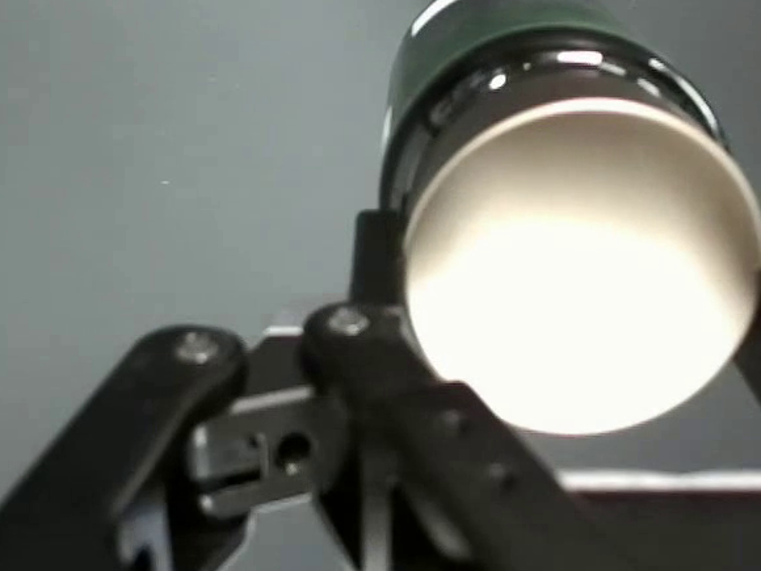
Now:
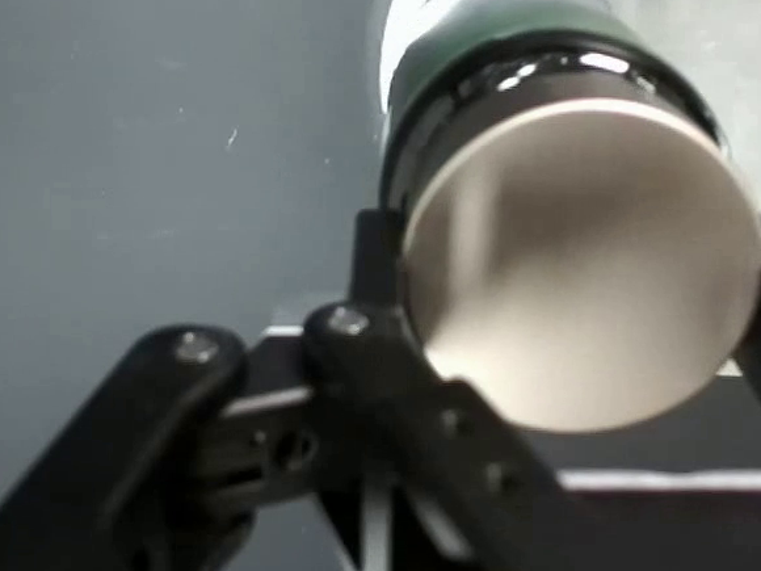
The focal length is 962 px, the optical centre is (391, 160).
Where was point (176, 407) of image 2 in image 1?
on the gripper
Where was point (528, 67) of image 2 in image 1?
moved
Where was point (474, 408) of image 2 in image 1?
on the gripper
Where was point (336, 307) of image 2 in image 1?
on the gripper
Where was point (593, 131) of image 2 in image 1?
moved
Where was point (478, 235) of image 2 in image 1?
moved
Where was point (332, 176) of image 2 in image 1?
out of view
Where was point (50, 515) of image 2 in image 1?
on the gripper
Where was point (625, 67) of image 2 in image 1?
moved
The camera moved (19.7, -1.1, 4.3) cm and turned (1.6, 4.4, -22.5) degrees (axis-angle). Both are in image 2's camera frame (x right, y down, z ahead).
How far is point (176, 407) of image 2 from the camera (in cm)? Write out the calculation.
Match in image 1: it moves with the camera, so can't triangulate
Depth by eye ≈ 10.4 cm
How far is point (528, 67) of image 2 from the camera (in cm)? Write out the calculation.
Match in image 1: it moved, so can't triangulate
Depth by eye ≈ 16.2 cm
